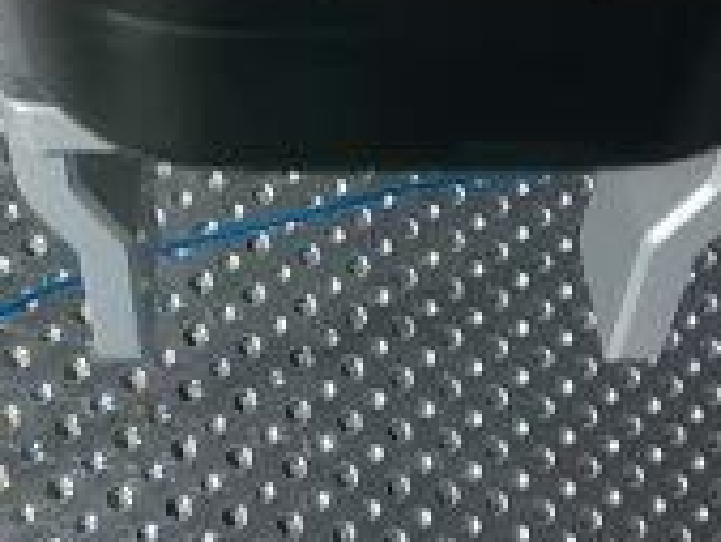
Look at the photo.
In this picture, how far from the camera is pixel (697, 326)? 0.544 metres
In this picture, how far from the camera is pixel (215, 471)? 0.431 metres
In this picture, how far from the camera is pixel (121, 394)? 0.425 metres
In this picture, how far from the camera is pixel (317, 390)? 0.461 metres
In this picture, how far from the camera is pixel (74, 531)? 0.404 metres
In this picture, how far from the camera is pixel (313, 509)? 0.442 metres
